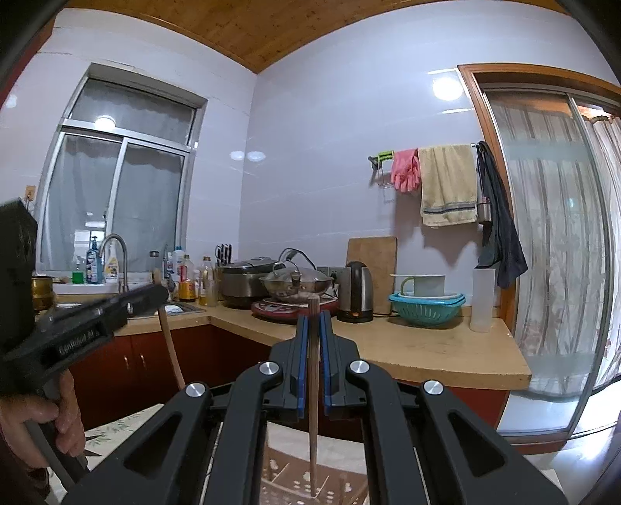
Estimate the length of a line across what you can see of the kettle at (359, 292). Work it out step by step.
Real span ≈ 13.4 cm
Opposite edges: (338, 292), (372, 292)
Apparent span = 372 − 338 = 34 px
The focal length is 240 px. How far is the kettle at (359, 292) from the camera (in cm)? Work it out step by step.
Depth = focal length × real span ÷ apparent span = 240 × 13.4 ÷ 34 = 94.6 cm
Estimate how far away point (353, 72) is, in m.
1.20
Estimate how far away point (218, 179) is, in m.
1.63
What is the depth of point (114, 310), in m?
0.11
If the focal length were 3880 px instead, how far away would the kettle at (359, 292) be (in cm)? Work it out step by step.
Depth = focal length × real span ÷ apparent span = 3880 × 13.4 ÷ 34 = 1529.2 cm
